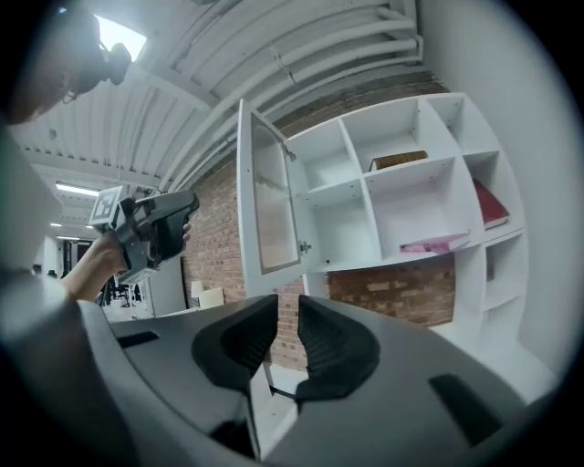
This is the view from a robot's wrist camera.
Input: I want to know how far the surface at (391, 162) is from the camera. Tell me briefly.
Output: 16.0 inches or so.
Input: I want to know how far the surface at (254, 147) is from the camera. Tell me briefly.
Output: 15.6 inches or so.
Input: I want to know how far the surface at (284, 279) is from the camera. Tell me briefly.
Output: 15.8 inches or so.
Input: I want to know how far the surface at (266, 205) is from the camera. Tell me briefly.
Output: 15.8 inches or so.
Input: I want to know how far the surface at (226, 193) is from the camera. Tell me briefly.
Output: 52.7 inches or so.
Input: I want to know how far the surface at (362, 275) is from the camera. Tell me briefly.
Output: 27.7 inches or so.
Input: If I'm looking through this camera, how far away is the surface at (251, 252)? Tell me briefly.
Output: Depth: 12.4 inches.
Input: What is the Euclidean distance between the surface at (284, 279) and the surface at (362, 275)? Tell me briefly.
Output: Somewhere around 20.9 inches.
